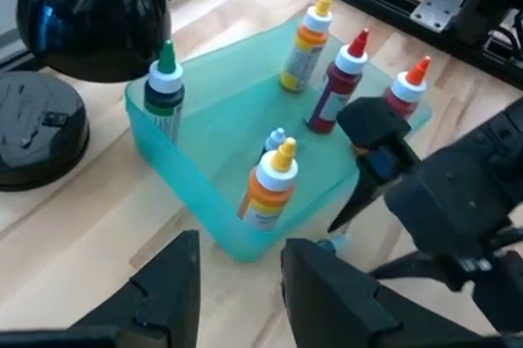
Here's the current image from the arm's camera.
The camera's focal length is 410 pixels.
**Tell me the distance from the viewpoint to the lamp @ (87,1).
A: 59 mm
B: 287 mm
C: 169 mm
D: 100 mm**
B

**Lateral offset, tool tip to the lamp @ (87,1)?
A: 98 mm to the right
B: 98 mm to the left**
B

